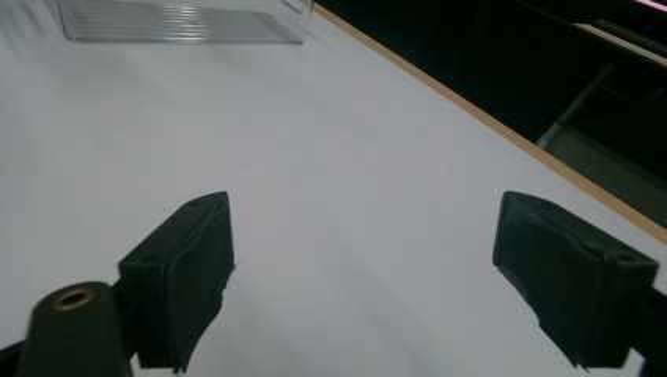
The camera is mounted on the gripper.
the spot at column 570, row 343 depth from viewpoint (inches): 2.9
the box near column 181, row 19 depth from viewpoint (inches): 14.6
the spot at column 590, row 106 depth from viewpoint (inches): 55.1
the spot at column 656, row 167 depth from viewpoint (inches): 59.1
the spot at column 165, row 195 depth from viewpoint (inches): 7.7
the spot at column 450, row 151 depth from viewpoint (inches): 13.5
